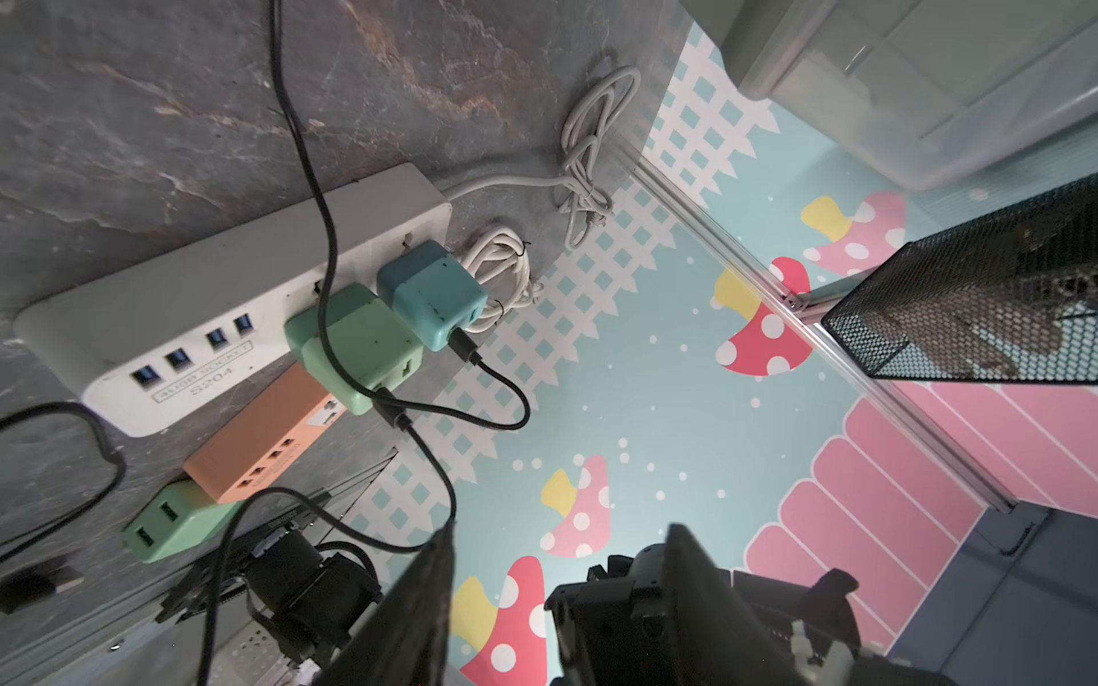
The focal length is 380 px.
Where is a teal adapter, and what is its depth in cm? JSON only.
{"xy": [429, 289], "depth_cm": 20.3}
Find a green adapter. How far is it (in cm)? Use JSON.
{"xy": [180, 520], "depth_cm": 22.7}
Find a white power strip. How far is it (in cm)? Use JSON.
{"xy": [150, 339], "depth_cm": 12.5}
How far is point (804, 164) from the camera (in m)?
0.536
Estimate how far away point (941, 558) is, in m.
0.735
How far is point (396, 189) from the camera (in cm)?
19.6
